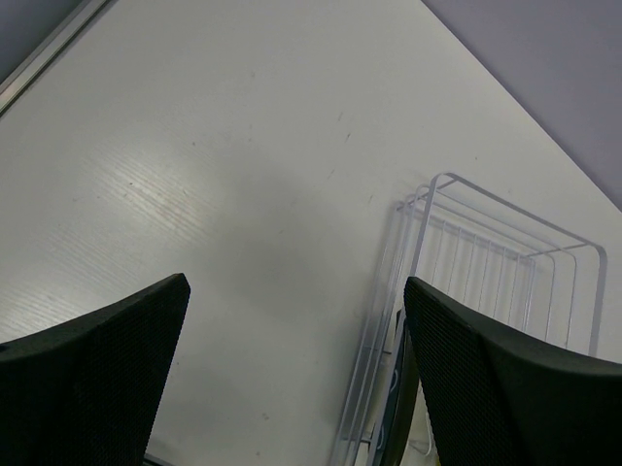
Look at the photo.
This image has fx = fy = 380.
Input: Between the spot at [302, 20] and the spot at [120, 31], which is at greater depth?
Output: Given the spot at [302, 20] and the spot at [120, 31], the farther one from the lens is the spot at [302, 20].
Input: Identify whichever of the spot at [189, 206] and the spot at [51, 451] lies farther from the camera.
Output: Seen from the camera, of the spot at [189, 206] and the spot at [51, 451] the further one is the spot at [189, 206].
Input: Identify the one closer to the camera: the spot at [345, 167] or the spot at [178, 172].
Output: Of the spot at [178, 172] and the spot at [345, 167], the one nearer the lens is the spot at [178, 172].
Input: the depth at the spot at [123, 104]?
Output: The spot at [123, 104] has a depth from the camera of 0.401 meters.
